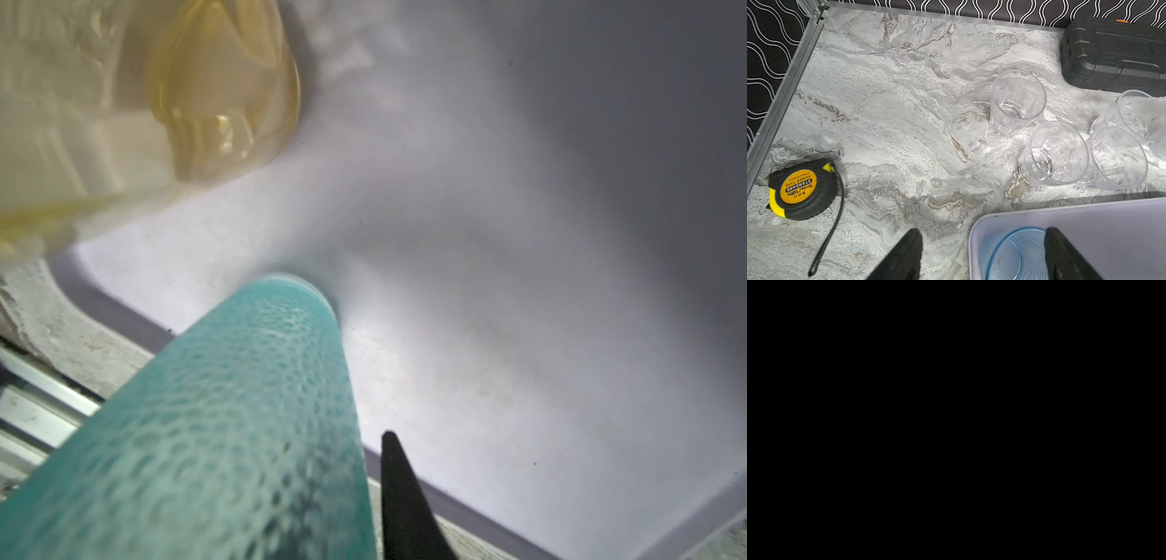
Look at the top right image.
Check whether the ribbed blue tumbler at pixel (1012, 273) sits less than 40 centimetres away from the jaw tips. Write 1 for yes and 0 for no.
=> 1
